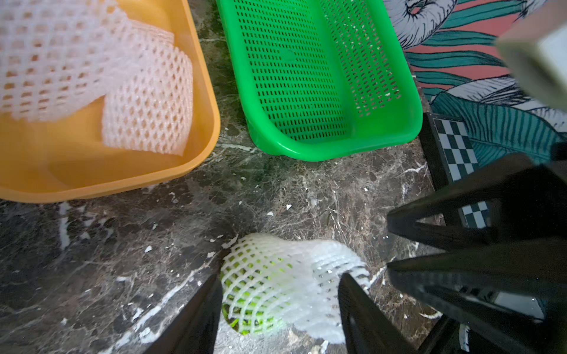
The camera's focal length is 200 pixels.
Tell me the distance from the viewpoint to the surface at (246, 261). Spell it out.
=> Seven inches
Estimate, in the real 3D scene, the distance from the surface at (233, 321) to the surface at (246, 261). Spell it out.
=> Two inches
How far back from the lens is the surface at (229, 162)? Spell it out.
=> Ten inches
From where the camera is, is the surface at (233, 321) the more distant one compared to the surface at (312, 190)? Write 1 for yes and 0 for no.
=> 0
Check the photo: how much farther is the surface at (468, 131) than the surface at (145, 102)? Spell it out.
=> Twelve inches
How far is the surface at (130, 107) from me, looking through this camera? Spell it out.
=> Seven inches
The surface at (312, 190) to the surface at (468, 131), how far? Spell it out.
=> Nineteen inches
